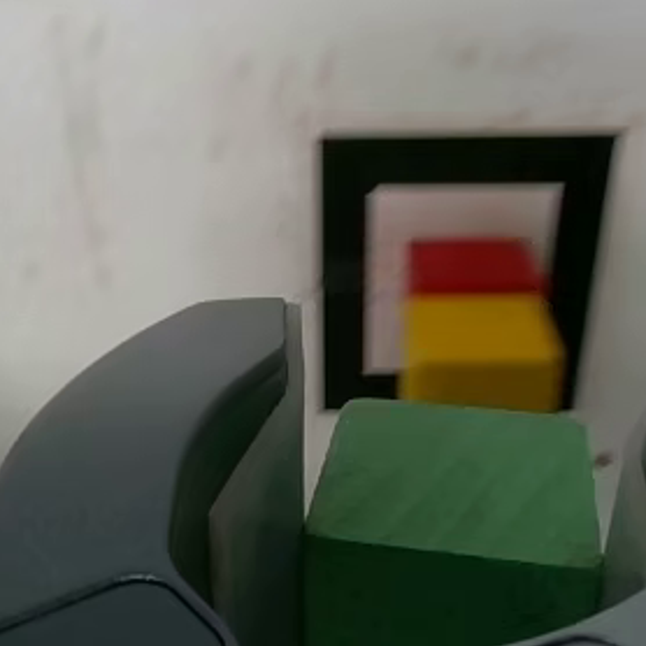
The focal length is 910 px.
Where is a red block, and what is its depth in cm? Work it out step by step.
Location: (447, 266)
Opposite edges: (410, 266), (535, 266)
Span in pixels = 535 - 410 = 125 px
Actual span ~ 4.0 cm
Distance = focal length * actual span / span in pixels = 910 * 4.0 / 125 = 29.1 cm
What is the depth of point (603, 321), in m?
0.321
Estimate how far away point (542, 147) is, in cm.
28.8
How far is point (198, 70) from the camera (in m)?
0.280
